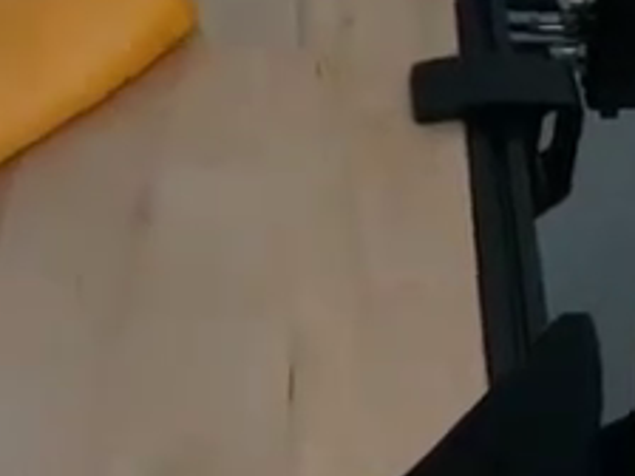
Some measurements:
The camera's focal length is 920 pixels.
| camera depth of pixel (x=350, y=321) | 28.7 centimeters |
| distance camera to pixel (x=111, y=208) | 32.1 centimeters |
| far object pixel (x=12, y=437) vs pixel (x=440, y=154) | Pixel (x=440, y=154) |
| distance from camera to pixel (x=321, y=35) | 36.1 centimeters |
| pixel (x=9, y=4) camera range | 35.6 centimeters |
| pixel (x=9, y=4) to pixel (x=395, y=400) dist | 20.2 centimeters |
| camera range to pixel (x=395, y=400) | 27.0 centimeters |
